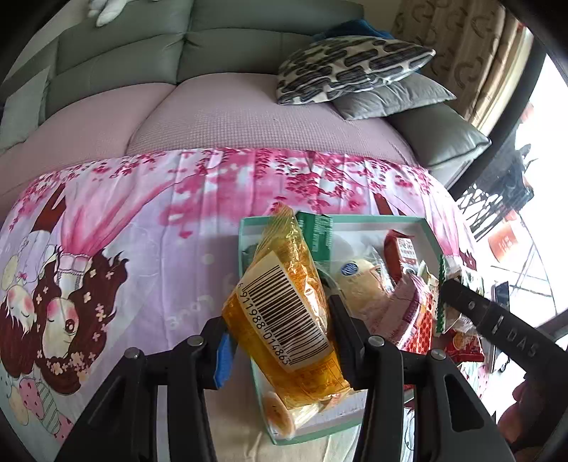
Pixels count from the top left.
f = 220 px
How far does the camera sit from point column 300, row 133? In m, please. Its depth is about 0.412 m.
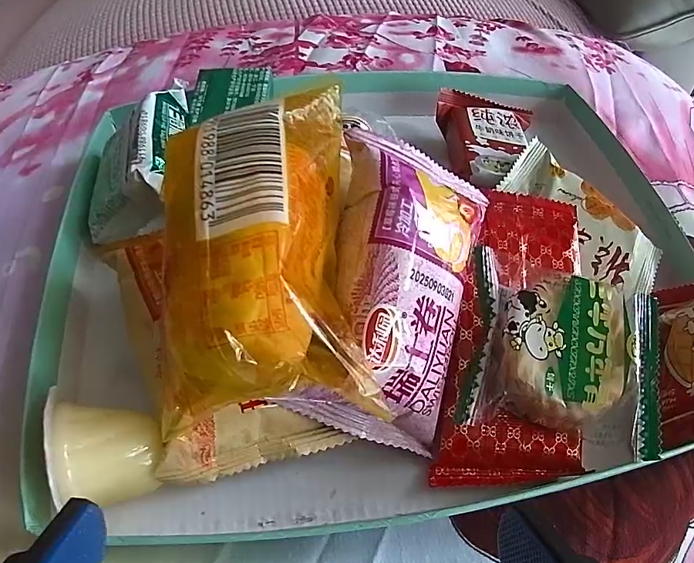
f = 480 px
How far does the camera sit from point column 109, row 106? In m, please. Its depth is about 0.294 m.
